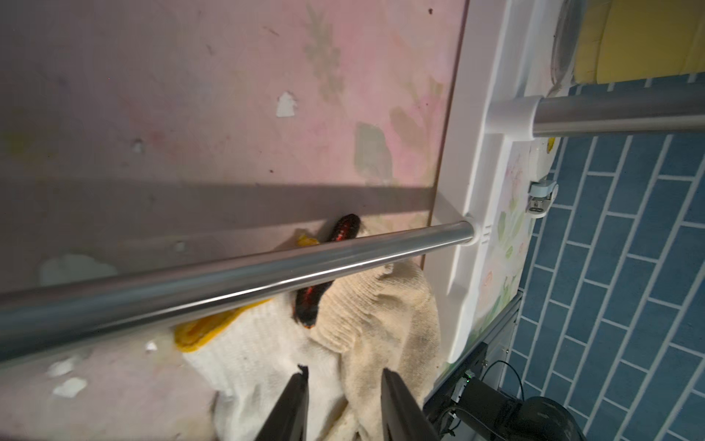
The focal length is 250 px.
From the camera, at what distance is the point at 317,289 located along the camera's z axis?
0.414 feet

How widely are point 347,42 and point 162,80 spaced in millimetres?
84

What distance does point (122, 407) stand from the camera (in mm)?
97

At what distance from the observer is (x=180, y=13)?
0.264 ft

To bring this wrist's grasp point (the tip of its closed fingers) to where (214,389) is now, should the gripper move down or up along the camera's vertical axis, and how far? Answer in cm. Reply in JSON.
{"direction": "down", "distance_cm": 1.9}

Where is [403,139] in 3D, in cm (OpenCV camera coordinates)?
(4.0, -6.1, 16.6)

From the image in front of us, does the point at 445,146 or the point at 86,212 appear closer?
the point at 86,212

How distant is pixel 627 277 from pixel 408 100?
566 millimetres

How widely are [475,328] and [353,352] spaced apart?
1.051 ft

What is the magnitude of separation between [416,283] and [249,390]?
4.82 inches

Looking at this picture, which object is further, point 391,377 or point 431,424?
point 431,424

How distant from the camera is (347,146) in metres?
0.138

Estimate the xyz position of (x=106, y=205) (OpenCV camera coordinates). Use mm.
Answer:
(-77, -9, 80)

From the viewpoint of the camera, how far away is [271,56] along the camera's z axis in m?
0.101

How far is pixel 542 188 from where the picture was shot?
0.385m

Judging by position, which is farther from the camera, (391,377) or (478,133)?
(478,133)

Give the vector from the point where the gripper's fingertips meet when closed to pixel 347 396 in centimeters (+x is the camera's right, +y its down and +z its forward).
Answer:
(0.2, 4.7, 6.5)

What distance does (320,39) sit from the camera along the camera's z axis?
113 mm

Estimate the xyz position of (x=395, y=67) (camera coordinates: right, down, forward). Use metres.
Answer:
(0.030, -0.093, 0.146)

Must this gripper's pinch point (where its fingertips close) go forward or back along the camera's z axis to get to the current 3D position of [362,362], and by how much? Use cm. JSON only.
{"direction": "forward", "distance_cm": 6.8}

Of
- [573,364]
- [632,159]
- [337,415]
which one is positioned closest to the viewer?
[337,415]

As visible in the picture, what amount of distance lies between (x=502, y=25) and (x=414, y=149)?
0.084 meters

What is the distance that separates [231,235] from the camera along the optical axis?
108mm

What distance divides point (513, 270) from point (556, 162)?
213 millimetres

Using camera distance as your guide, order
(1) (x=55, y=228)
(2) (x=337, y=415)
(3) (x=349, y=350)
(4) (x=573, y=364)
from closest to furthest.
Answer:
(1) (x=55, y=228) → (3) (x=349, y=350) → (2) (x=337, y=415) → (4) (x=573, y=364)

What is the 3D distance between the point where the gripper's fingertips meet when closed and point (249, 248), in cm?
6.6

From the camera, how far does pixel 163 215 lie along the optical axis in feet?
0.298
